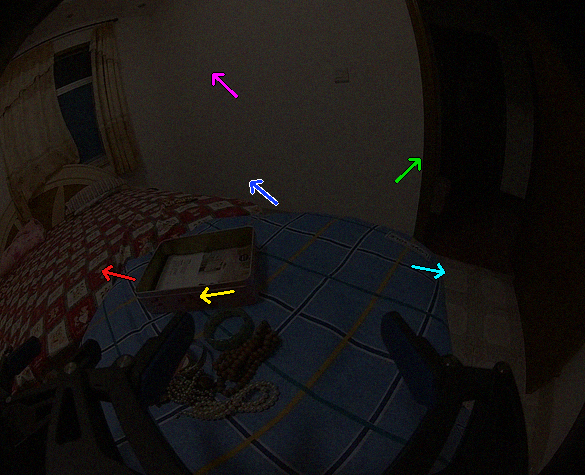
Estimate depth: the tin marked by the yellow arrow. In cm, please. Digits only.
29.5

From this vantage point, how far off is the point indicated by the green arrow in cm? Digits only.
95.1

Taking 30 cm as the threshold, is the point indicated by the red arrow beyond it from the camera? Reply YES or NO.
YES.

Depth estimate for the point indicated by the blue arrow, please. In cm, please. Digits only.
172.3

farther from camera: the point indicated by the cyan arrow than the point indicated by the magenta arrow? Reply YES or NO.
NO.

